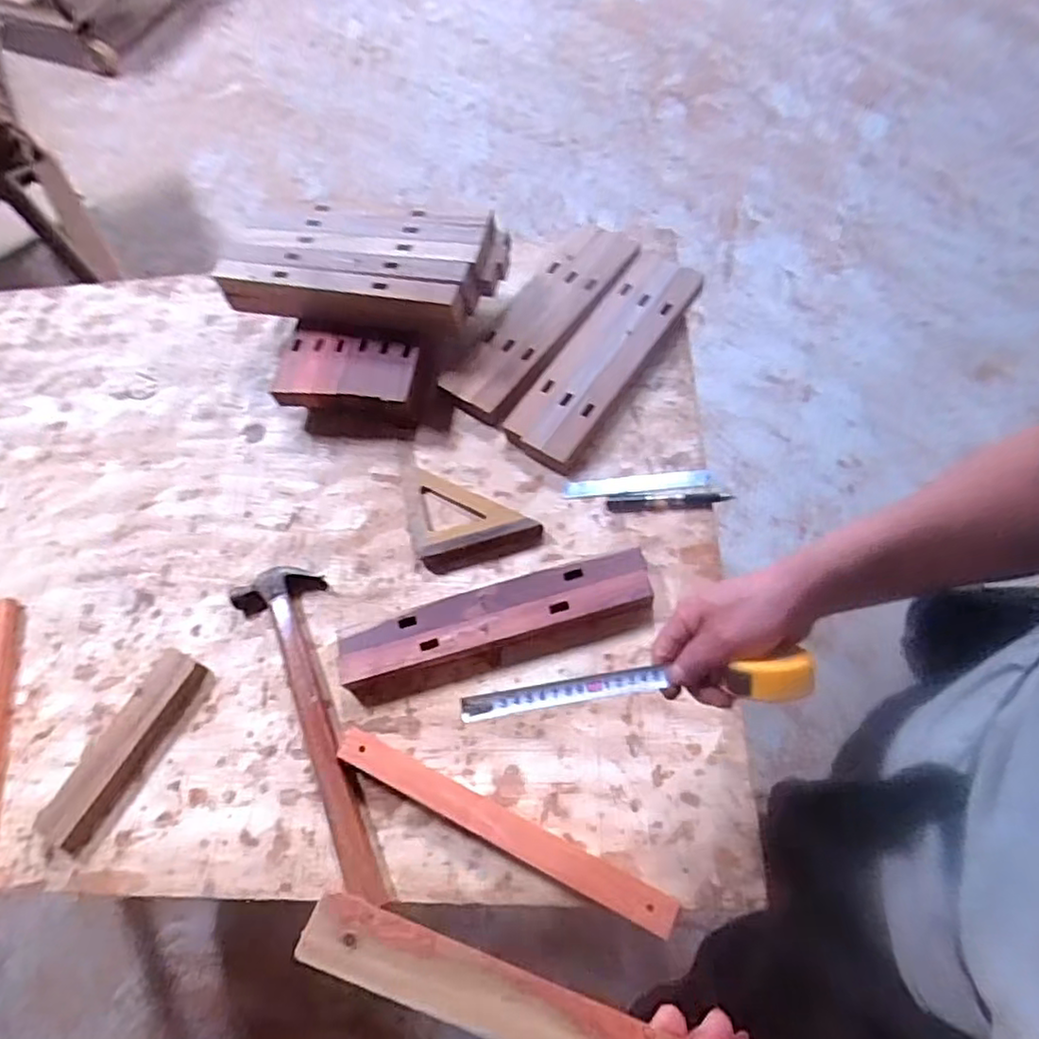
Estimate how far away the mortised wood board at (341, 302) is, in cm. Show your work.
Opposite edges: (216, 283), (473, 313)
True size across the line of sight ~ 32.5 cm
Size in pixels = sqrt((473 - 216)**2 + (313 - 283)**2) = 259 px
Focal length ~ 650 px
Depth = focal length * true size / size in pixels = 650 * 32.5 / 259 = 81.6 cm
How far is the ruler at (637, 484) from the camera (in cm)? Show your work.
Opposite edges: (564, 491), (711, 478)
True size across the line of sight ~ 17.0 cm
Size in pixels = sqrt((711 - 564)**2 + (491 - 478)**2) = 148 px
Depth = focal length * true size / size in pixels = 650 * 17.0 / 148 = 74.7 cm
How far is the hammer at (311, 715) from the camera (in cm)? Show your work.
Opposite edges: (260, 573), (389, 902)
True size across the line of sight ~ 35.7 cm
Size in pixels = sqrt((389 - 260)**2 + (902 - 573)**2) = 353 px
Depth = focal length * true size / size in pixels = 650 * 35.7 / 353 = 65.7 cm
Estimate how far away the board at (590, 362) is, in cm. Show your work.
Opposite edges: (674, 262), (529, 455)
True size across the line of sight ~ 29.9 cm
Size in pixels = sqrt((674 - 529)**2 + (455 - 262)**2) = 241 px
Depth = focal length * true size / size in pixels = 650 * 29.9 / 241 = 80.6 cm
